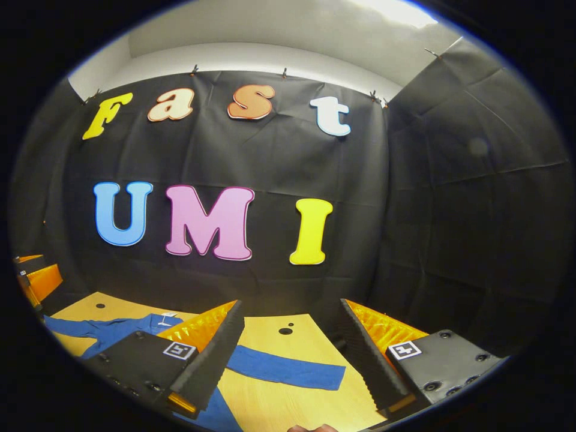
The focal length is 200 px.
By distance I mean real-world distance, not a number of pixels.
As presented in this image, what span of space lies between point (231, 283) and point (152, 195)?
522mm

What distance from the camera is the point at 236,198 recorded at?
2.301 ft

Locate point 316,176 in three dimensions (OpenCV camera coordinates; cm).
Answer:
(12.0, -18.8, 78.8)

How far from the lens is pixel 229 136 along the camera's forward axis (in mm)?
710

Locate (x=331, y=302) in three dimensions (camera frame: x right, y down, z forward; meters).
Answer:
(0.206, 0.460, 0.806)

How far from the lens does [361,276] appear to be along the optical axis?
819mm

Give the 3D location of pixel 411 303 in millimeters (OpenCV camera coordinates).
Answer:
(502, 397, 584)

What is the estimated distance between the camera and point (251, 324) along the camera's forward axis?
2.171ft

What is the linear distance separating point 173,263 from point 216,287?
210 millimetres

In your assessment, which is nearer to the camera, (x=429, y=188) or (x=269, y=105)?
(x=429, y=188)

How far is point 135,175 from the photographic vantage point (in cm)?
60.5

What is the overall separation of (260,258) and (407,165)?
0.814m

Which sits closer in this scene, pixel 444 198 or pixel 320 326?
pixel 444 198

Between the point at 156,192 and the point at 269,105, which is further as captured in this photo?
the point at 269,105

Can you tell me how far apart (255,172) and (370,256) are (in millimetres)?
666

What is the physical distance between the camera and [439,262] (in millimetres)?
528

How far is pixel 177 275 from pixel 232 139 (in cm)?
67.1

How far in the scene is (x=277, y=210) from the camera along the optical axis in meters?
0.743

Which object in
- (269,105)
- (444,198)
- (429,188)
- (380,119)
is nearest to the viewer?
(444,198)

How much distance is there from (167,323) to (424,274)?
103.3 centimetres

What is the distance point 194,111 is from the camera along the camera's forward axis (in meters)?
0.674

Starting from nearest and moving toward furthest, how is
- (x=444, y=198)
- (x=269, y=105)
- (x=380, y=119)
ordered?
(x=444, y=198), (x=269, y=105), (x=380, y=119)

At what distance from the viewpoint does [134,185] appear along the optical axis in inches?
23.75
